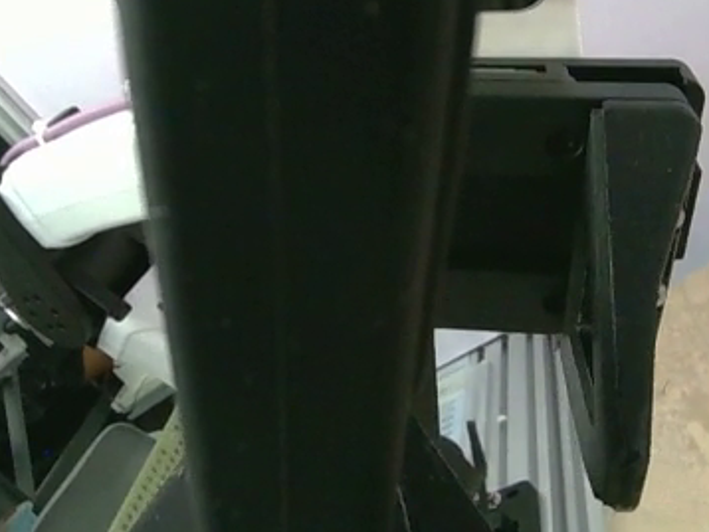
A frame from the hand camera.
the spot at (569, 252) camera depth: 7.7 inches
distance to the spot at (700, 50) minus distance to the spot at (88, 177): 9.5 inches
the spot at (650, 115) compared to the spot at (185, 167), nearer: the spot at (185, 167)
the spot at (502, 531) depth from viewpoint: 2.6 inches
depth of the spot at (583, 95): 6.7 inches
